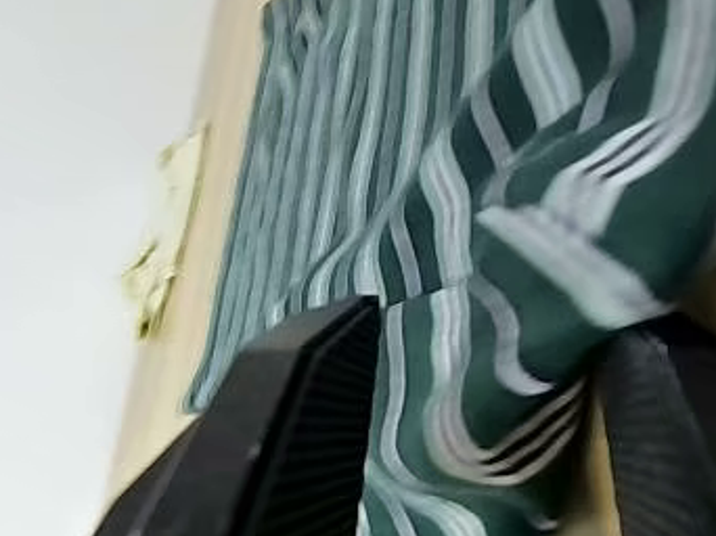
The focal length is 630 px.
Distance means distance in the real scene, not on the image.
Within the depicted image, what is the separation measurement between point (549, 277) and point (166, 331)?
0.542m

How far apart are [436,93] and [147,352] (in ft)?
1.754

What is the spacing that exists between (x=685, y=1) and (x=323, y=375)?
7.3 centimetres

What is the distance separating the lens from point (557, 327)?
84mm

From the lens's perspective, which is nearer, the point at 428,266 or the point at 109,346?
the point at 428,266

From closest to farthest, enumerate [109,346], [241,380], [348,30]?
[241,380] < [348,30] < [109,346]

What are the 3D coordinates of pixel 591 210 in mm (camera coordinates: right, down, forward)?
(33, -8, 84)

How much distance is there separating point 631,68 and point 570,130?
0.046ft

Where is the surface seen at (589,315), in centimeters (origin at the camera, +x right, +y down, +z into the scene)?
(3.1, 0.6, 8.1)

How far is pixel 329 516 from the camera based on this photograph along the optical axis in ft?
0.252

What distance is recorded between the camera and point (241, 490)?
6.2 cm

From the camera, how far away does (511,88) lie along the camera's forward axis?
0.422ft

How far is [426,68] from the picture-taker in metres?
0.194

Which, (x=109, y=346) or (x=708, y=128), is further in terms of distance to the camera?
(x=109, y=346)

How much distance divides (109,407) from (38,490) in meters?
0.090

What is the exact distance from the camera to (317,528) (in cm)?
7.3

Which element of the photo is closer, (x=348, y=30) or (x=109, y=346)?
(x=348, y=30)

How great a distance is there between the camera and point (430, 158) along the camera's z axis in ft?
0.510

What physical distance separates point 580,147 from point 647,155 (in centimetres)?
1.3

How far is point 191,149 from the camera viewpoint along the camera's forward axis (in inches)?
26.66

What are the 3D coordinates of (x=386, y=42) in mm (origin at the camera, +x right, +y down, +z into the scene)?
(10, -83, 230)

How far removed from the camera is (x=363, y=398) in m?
0.088

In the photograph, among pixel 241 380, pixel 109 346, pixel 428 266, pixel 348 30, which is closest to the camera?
pixel 241 380
